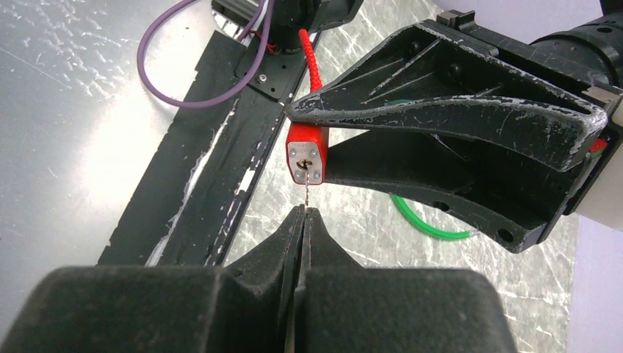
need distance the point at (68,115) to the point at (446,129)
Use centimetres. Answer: 38.9 centimetres.
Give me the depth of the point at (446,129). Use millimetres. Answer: 133 millimetres.
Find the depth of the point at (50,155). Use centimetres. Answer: 33.1 centimetres.
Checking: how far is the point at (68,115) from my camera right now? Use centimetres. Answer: 34.3 centimetres.
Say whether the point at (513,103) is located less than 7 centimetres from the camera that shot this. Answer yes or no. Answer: No.
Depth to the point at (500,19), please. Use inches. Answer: 25.0 inches.
